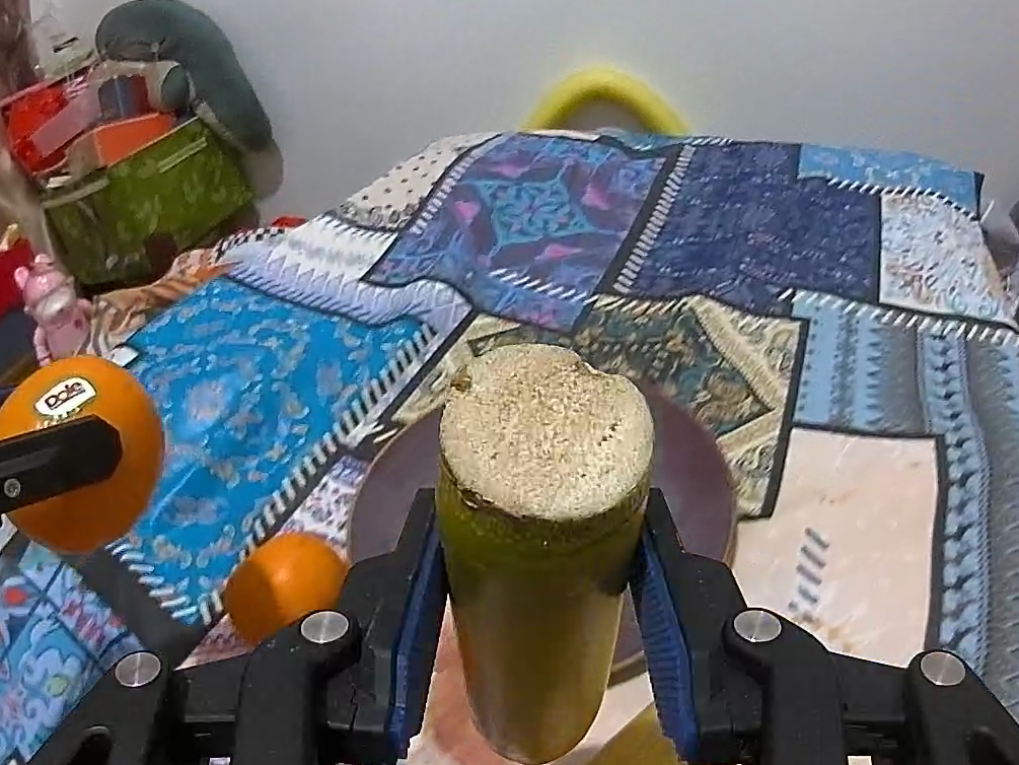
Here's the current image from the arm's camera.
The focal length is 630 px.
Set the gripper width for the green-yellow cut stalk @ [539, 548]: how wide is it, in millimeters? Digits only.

30

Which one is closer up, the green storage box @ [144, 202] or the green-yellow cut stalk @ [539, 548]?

green-yellow cut stalk

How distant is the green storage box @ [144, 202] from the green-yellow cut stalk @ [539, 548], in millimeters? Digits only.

1551

